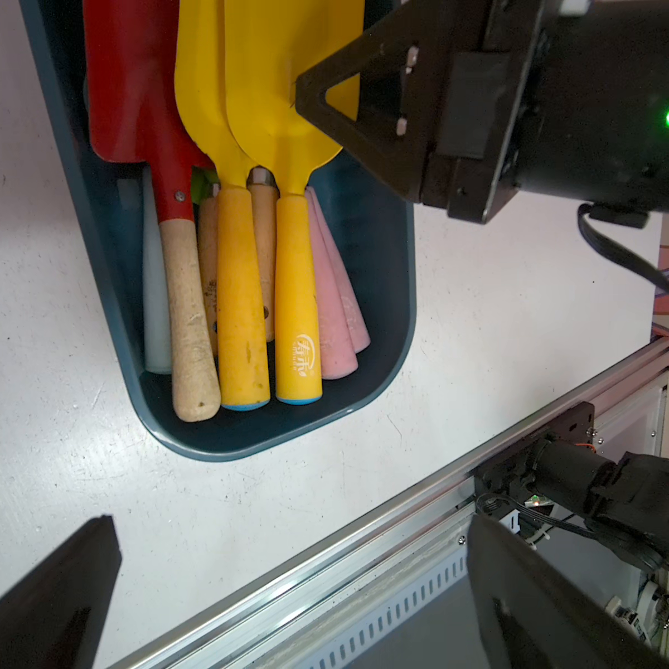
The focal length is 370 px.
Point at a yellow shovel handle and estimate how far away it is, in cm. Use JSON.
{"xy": [296, 301], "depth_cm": 19.1}
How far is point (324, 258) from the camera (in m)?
0.22
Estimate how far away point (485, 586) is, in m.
0.09
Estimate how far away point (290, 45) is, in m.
0.17
